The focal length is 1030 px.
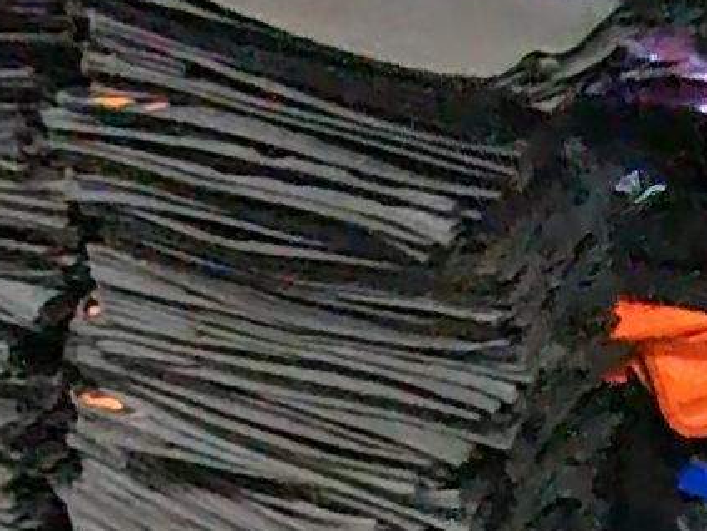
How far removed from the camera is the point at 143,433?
668 mm

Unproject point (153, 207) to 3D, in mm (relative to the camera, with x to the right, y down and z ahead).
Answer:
(-117, -34, 618)

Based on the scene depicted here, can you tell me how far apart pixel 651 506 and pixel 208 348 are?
1.592 feet

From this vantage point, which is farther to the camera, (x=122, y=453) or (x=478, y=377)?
(x=122, y=453)

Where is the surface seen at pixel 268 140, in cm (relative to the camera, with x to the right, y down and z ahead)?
(-4.7, -7.0, 58.7)

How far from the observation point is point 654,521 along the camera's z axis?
909 mm

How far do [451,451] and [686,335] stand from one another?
31.7 cm

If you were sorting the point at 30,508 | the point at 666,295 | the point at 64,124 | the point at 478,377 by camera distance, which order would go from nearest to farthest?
the point at 478,377, the point at 64,124, the point at 30,508, the point at 666,295

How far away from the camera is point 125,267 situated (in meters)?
0.64

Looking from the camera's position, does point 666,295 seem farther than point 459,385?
Yes

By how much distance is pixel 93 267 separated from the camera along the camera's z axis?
2.123 feet

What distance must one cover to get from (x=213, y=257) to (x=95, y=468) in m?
0.18

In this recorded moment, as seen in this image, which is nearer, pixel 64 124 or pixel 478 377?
pixel 478 377

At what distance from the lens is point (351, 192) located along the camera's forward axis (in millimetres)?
569

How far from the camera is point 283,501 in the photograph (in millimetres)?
622

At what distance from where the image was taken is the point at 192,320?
0.62 meters

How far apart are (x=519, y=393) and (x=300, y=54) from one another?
0.22 meters

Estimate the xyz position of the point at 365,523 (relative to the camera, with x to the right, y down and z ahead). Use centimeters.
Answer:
(0.7, 14.9, 59.5)

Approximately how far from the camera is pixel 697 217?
821 mm

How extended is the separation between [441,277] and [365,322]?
5.1 centimetres

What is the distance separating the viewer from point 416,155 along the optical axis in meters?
0.56

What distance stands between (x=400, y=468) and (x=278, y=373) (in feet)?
0.30

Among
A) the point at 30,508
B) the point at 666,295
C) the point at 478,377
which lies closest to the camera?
the point at 478,377
